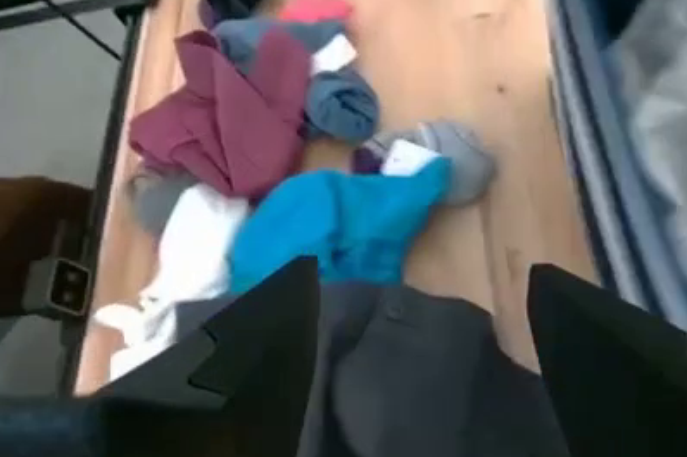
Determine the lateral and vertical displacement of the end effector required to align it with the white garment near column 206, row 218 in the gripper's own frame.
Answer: Left 6.3 inches, then down 5.6 inches.
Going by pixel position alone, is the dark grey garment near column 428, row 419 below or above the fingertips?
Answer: Below.
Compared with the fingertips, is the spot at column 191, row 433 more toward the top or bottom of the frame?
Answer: Bottom.
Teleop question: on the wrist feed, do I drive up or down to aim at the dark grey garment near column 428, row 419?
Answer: Down.
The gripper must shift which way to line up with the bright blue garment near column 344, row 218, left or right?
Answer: Left.
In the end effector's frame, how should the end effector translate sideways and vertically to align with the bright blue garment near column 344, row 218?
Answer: Left 1.5 inches, then down 5.2 inches.
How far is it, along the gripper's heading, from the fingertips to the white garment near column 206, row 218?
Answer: ~13.9 inches.
